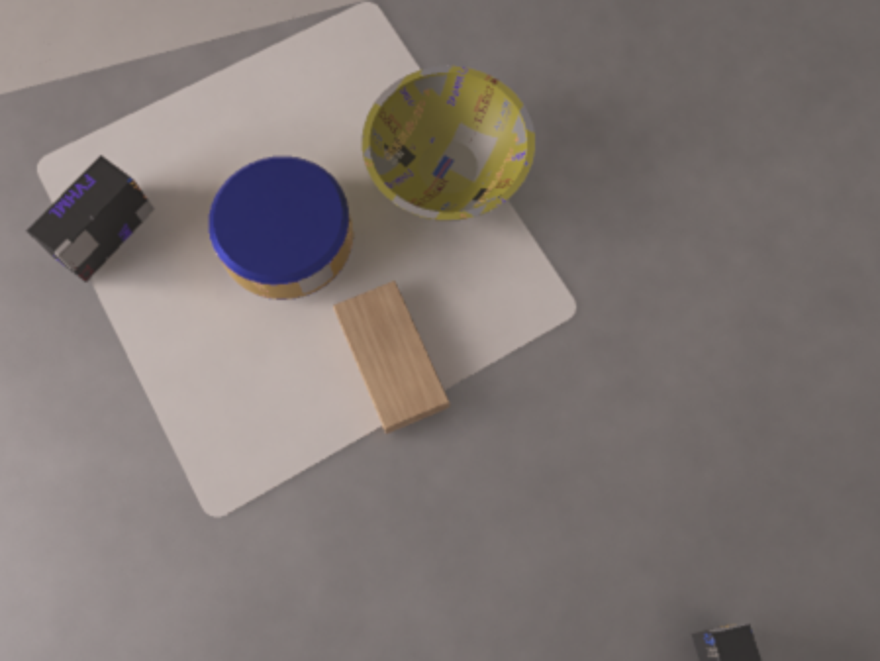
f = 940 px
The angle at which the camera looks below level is 72°.
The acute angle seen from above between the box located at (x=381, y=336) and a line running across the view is 67°.
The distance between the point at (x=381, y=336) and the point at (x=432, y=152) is 133 mm.
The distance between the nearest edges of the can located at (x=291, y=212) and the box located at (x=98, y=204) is 46 mm.
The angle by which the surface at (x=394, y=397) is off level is 0°.
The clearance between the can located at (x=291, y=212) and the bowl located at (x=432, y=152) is 19 mm.
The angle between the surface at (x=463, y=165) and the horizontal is 0°.
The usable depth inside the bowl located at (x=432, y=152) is 34 mm.
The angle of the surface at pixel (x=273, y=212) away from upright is 90°.
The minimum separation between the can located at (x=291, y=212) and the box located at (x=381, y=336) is 16 mm.
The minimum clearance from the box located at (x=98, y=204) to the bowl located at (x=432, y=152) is 137 mm.
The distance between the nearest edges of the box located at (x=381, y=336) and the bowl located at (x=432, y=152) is 42 mm.
